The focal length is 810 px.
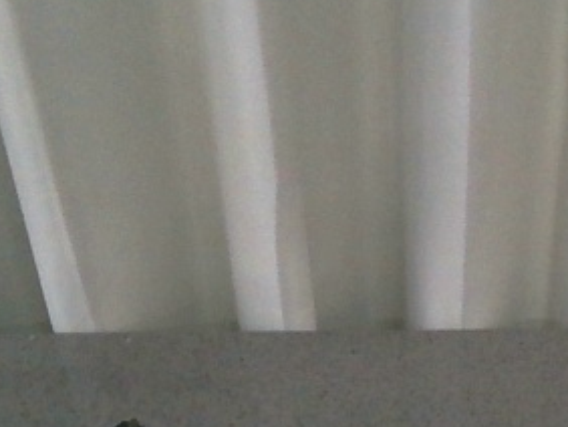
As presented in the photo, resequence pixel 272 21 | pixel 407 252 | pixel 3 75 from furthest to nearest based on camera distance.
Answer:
pixel 407 252 → pixel 3 75 → pixel 272 21

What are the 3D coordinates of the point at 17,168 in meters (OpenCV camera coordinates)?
(-0.191, -0.032, 0.619)

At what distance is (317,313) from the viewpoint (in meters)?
0.665

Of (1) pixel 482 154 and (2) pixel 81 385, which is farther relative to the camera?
(2) pixel 81 385

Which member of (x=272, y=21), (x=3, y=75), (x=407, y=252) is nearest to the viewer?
(x=272, y=21)

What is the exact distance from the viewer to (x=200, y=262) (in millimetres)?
713

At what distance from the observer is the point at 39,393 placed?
60.8cm

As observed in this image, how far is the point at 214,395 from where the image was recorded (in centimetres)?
58.4

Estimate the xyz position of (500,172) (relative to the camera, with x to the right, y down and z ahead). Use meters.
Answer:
(0.162, -0.031, 0.588)

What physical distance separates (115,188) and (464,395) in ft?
1.013

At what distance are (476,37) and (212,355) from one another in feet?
1.020

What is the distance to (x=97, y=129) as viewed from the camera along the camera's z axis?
0.620 m

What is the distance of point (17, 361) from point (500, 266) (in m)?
0.386

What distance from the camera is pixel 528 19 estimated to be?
550 mm

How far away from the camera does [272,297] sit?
0.645m

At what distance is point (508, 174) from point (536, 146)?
0.114 ft

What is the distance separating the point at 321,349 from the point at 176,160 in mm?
193

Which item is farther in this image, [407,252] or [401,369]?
[407,252]

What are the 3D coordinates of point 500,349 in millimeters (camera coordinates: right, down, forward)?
(168, 105, 601)

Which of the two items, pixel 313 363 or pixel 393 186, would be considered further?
pixel 393 186

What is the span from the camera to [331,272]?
2.183ft

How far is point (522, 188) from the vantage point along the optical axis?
613mm

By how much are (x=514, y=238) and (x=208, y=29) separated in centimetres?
28.1
